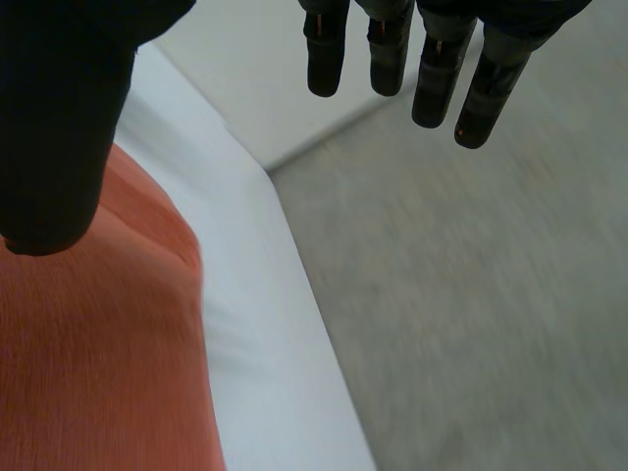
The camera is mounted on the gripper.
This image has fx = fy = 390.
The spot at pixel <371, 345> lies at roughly 59 cm from the camera.
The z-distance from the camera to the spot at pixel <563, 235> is 54 cm.
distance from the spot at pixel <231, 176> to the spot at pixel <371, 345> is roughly 33 cm
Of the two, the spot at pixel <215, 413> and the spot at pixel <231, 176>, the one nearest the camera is the spot at pixel <215, 413>.
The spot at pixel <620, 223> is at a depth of 51 cm.
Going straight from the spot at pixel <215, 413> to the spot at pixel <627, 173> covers 62 cm.
